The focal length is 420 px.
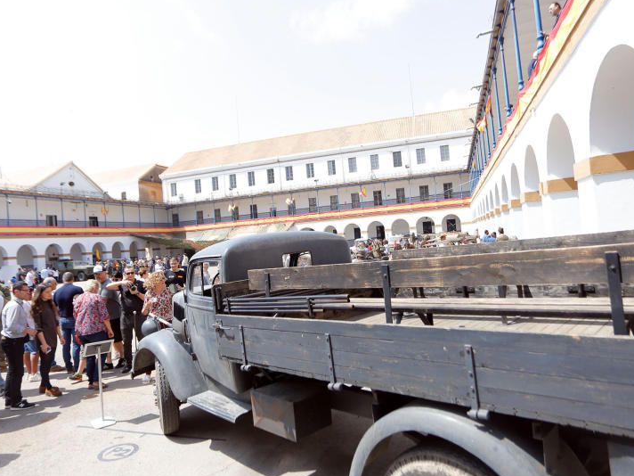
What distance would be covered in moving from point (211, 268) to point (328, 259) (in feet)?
4.32

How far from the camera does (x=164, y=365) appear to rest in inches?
188

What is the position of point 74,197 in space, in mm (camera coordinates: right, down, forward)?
(-23577, -3945, 41209)

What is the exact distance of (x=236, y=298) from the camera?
12.6 feet

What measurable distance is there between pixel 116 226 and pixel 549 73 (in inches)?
1777

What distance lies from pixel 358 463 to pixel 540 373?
4.38ft

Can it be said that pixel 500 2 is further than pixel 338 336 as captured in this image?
Yes

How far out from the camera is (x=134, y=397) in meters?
6.39

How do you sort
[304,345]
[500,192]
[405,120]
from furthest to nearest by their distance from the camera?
[405,120] > [500,192] > [304,345]

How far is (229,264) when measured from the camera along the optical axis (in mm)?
4248

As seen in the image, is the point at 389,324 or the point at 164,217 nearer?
the point at 389,324

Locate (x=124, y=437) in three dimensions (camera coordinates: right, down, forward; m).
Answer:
(-2.26, 2.33, 4.98)

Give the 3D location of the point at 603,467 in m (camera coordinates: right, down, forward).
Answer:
(1.43, 1.15, 2.12)

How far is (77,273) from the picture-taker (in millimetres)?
29776

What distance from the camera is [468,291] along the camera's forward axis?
378 centimetres

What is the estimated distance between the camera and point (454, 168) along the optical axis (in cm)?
4306

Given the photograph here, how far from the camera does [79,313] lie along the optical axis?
6660 mm

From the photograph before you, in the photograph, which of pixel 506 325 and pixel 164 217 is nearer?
pixel 506 325

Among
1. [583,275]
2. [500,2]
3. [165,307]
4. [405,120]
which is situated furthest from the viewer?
[405,120]

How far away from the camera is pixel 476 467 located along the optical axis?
2.12 metres

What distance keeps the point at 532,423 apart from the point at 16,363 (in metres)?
6.80

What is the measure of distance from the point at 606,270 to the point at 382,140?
46.1 meters

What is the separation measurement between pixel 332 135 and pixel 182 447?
47.6 metres
